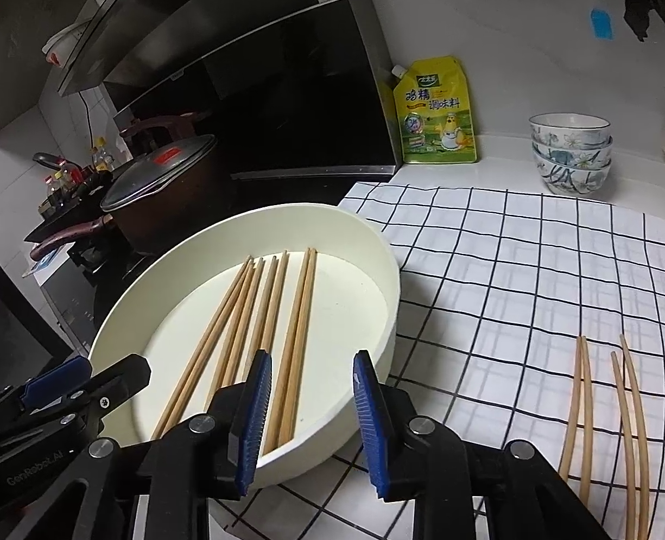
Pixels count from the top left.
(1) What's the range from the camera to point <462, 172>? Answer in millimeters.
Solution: 480 millimetres
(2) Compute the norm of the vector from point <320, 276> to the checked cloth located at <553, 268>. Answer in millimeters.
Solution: 242 millimetres
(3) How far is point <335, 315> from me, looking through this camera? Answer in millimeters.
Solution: 290 millimetres
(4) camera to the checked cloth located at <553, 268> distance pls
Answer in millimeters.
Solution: 284 millimetres
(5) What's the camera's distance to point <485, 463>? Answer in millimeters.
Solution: 66 millimetres
